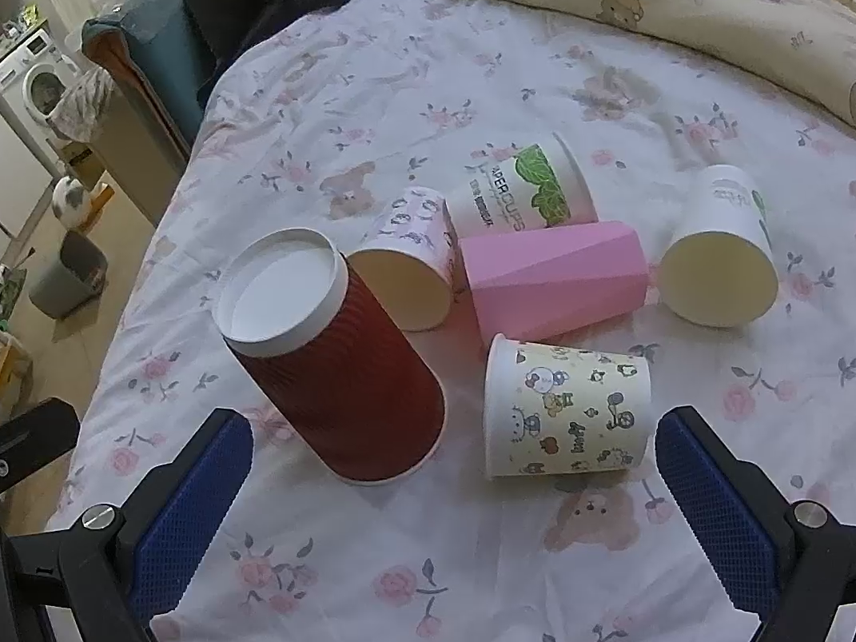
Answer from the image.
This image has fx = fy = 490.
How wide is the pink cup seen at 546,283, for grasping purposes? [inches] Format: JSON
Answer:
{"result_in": 2.2}
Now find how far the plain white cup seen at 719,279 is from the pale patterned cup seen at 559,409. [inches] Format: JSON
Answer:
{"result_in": 4.7}
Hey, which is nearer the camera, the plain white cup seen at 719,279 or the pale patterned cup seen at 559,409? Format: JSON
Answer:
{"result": "pale patterned cup"}
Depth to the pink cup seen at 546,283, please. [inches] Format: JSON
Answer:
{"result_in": 9.7}
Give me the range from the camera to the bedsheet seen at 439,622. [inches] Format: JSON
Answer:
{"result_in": 7.4}
